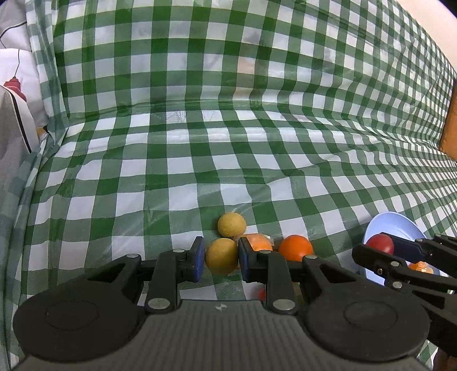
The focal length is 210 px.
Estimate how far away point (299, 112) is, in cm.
40.6
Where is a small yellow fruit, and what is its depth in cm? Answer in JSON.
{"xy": [230, 224], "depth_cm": 20.5}
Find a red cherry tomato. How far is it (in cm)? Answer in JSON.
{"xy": [381, 242], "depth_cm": 14.2}
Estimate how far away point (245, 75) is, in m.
0.342
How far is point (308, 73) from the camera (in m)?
0.357
